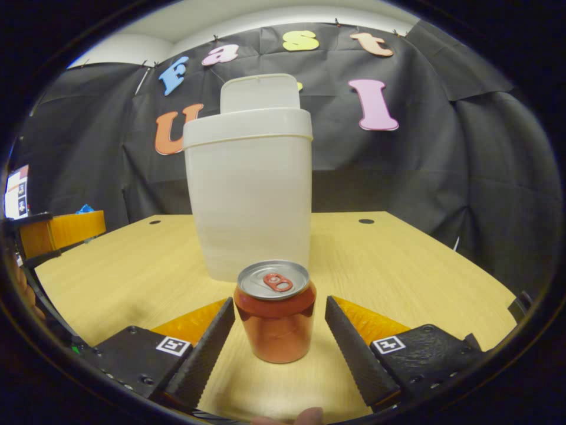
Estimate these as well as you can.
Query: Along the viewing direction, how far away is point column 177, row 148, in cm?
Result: 78.8
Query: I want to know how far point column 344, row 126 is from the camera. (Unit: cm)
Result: 63.1
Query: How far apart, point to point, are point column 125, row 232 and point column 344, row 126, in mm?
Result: 1007
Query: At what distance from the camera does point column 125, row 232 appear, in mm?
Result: 578
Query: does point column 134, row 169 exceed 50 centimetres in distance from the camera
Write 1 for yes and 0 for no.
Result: 1
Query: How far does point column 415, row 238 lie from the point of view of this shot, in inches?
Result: 16.4
